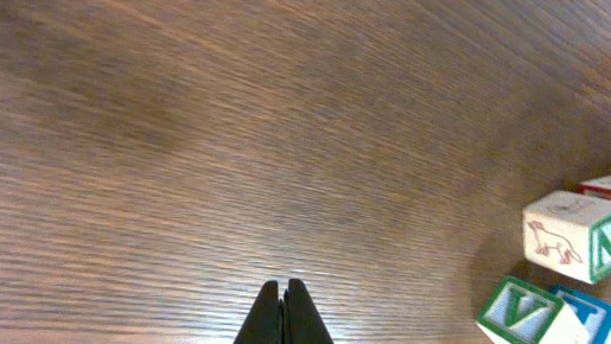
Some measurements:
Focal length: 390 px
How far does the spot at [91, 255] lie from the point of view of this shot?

11.6 cm

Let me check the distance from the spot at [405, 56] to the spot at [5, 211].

14.6 cm

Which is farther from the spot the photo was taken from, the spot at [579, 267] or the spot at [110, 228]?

The spot at [579, 267]

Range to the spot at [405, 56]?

15.4 cm

